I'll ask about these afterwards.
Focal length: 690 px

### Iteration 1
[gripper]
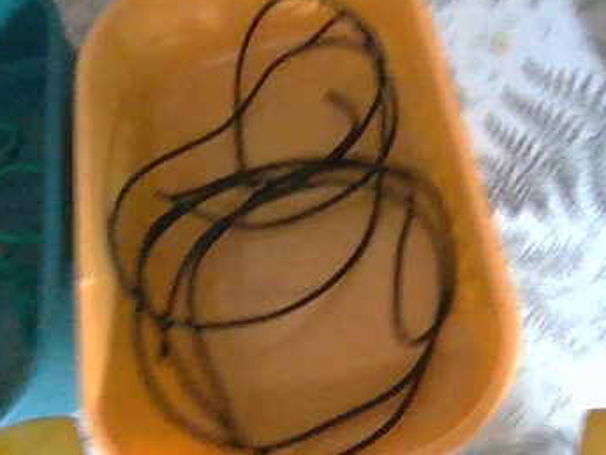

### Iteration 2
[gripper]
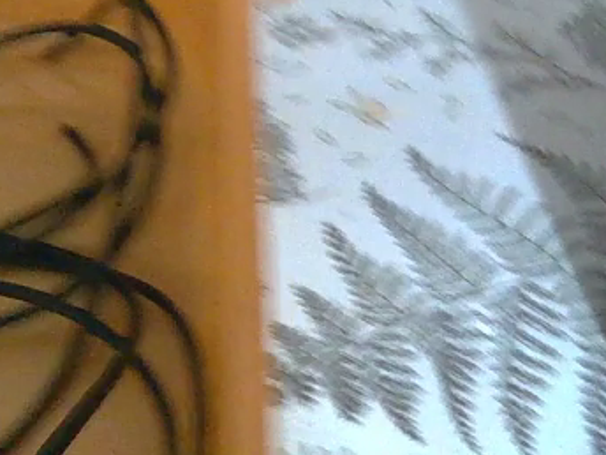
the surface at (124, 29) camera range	20 cm
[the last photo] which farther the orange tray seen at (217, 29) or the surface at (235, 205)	the orange tray seen at (217, 29)
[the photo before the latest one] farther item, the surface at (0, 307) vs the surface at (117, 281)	the surface at (0, 307)
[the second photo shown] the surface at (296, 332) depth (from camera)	17 cm
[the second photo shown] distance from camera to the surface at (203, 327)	16 cm
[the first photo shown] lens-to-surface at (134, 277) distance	31 cm
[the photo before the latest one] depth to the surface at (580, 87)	33 cm
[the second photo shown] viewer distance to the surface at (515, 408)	16 cm
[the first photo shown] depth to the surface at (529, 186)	32 cm
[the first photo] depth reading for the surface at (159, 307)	32 cm
